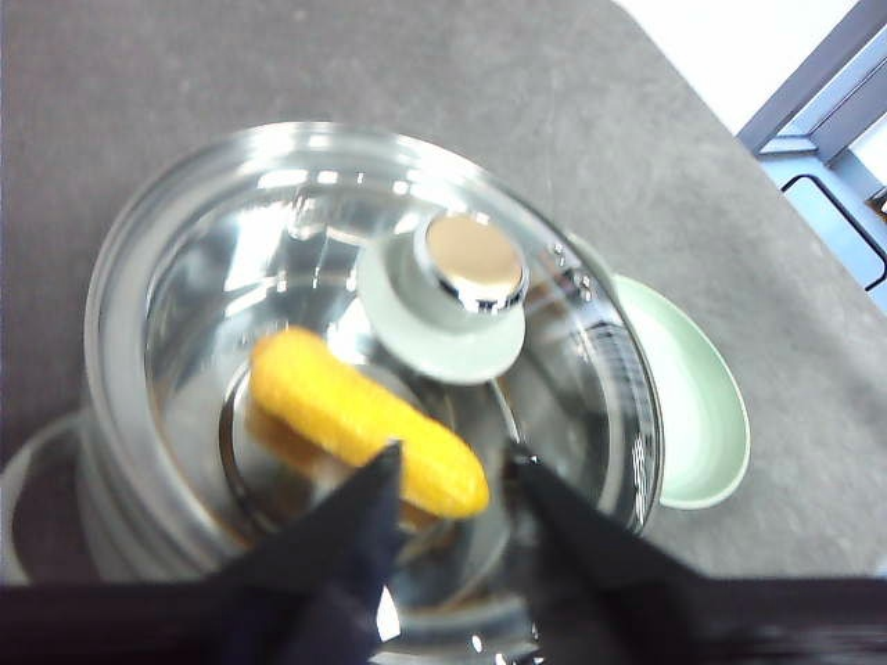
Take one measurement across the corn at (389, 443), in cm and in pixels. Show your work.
True size ≈ 13.4 cm
Opposite edges: (254, 348), (482, 509)
Apparent size = sqrt((482 - 254)^2 + (509 - 348)^2) = 279 px
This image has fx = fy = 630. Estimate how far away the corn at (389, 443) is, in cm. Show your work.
Depth = focal length * true size / apparent size = 630 * 13.4 / 279 = 30.3 cm
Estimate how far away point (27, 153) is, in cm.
40.0
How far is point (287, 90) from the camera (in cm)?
53.9
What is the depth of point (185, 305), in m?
0.265
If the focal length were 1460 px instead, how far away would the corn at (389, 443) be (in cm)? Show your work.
Depth = focal length * true size / apparent size = 1460 * 13.4 / 279 = 70.1 cm
